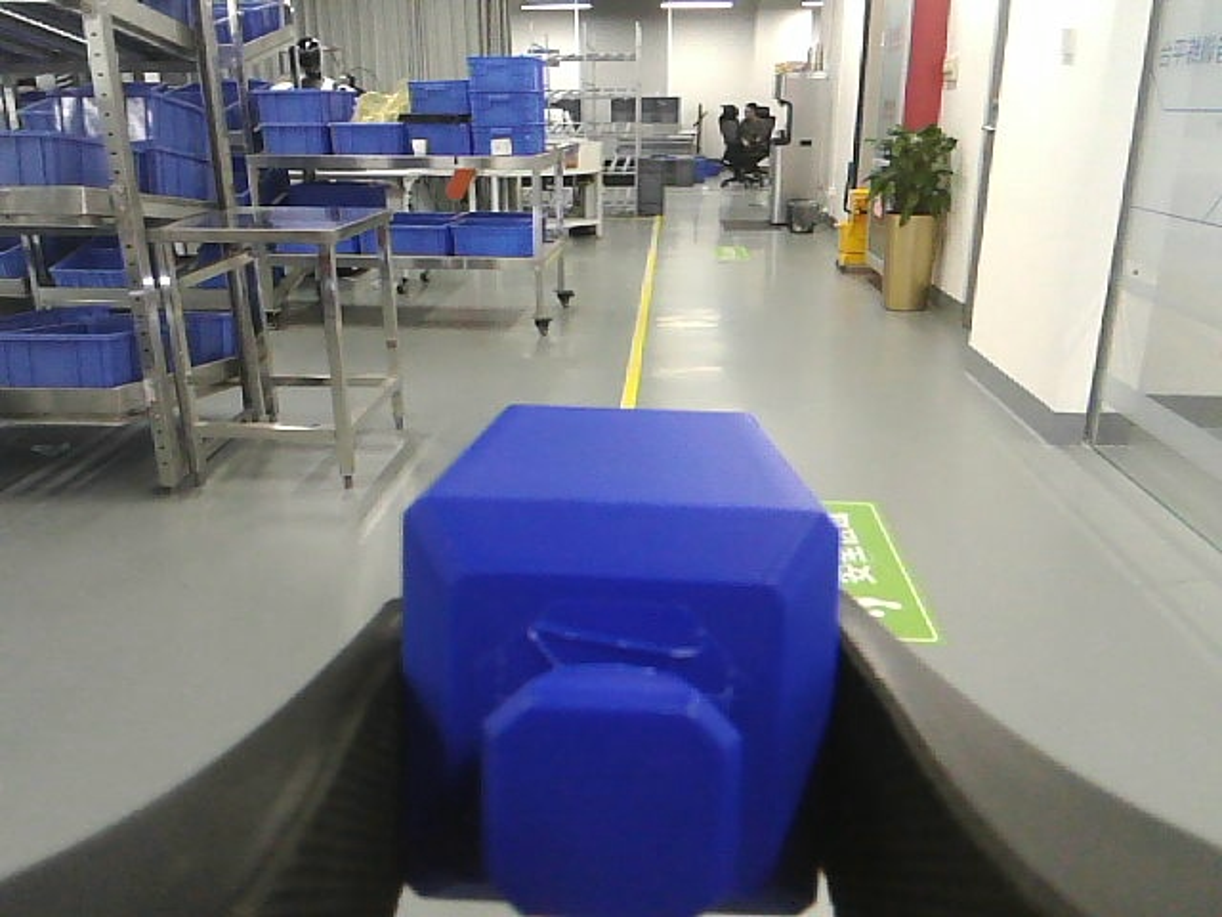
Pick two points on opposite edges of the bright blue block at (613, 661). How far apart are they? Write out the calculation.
Real size ≈ 4.5 cm
Edge pixels: (403, 659), (835, 665)
Size in pixels = √((835 − 403)² + (665 − 659)²) = 432 px
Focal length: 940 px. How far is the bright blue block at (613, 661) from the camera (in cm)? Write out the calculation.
Distance from the camera = focal length × real size ÷ size in pixels = 940 × 4.5 ÷ 432 = 9.8 cm
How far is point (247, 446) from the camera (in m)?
3.221
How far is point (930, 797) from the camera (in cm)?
7.9
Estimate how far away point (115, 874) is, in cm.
6.6
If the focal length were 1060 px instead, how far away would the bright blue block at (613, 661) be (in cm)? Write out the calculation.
Distance from the camera = focal length × real size ÷ size in pixels = 1060 × 4.5 ÷ 432 = 11.0 cm
